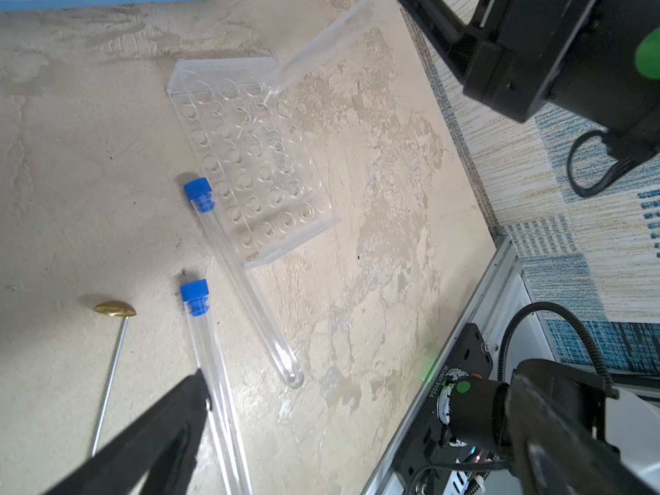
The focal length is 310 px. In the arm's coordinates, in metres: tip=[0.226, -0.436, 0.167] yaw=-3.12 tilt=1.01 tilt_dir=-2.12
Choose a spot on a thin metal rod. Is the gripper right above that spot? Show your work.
Thin metal rod: pixel (124, 318)
Spot straight below the gripper: (204, 364)
Error right in the image ~ -0.047 m
Error up in the image ~ 0.025 m
Image right, in the arm's axes = (cos(yaw), sin(yaw)) = (cos(-3.12), sin(-3.12)) = (-1.000, -0.022)
Image up, in the arm's axes = (-sin(yaw), cos(yaw)) = (0.022, -1.000)
Move = error right * image right + error up * image up = -0.047 * (-1.000, -0.022) + 0.025 * (0.022, -1.000) = (0.048, -0.024) m
Goal = tip + move = (0.226, -0.436) + (0.048, -0.024) = (0.274, -0.460) m
Length of the move = sqrt(0.048**2 + (-0.024)**2) = 0.054 m
Lined up (within 0.02 m)? 0.054 >= 0.02, so no
